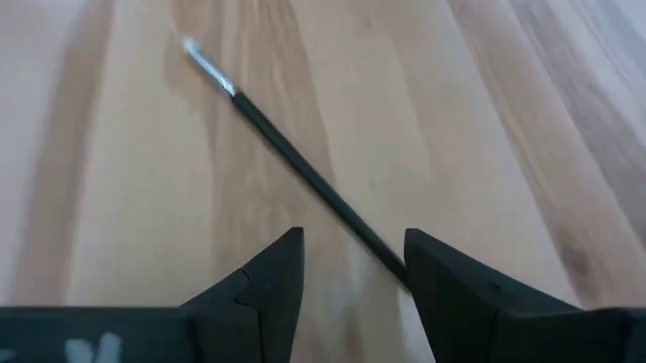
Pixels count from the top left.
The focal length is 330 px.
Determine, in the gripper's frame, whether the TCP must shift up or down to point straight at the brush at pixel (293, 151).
Up
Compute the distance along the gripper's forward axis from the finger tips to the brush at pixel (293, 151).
3.0 cm
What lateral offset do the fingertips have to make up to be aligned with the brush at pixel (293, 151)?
Left: 2.3 cm
